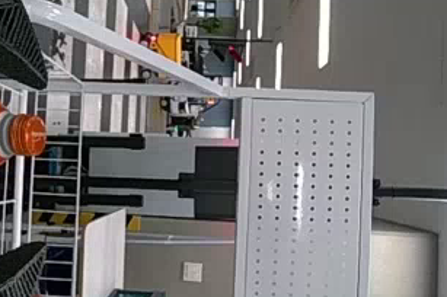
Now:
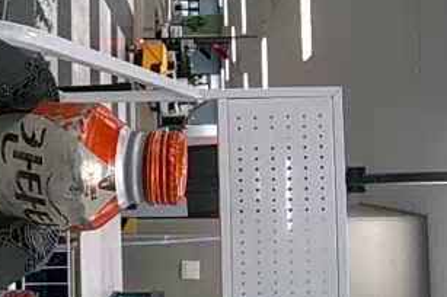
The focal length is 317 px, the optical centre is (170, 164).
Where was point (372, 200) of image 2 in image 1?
[382, 214]
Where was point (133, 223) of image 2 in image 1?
[137, 221]
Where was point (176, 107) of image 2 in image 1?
[187, 107]
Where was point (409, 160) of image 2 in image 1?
[424, 176]
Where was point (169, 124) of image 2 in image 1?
[178, 124]
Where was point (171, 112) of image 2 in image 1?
[180, 112]
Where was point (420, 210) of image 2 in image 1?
[431, 227]
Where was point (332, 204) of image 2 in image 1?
[356, 215]
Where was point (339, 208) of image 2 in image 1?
[364, 219]
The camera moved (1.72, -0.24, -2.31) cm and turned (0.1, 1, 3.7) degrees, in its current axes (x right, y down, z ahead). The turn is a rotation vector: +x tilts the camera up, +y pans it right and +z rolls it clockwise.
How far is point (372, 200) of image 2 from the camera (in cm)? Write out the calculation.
In image 1: (382, 214)
Lens distortion: small
Without the rotation = (382, 214) rotated by (-0.1, -1, -3.7) degrees = (377, 201)
Disparity in x = 377 - 372 = 5 px, too small to triangulate
Estimated depth: about 246.1 cm
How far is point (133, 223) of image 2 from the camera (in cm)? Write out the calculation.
In image 1: (137, 221)
Lens distortion: small
Without the rotation = (137, 221) rotated by (-0.1, -1, -3.7) degrees = (135, 224)
Disparity in x = 135 - 133 = 2 px, too small to triangulate
Estimated depth: about 212.2 cm
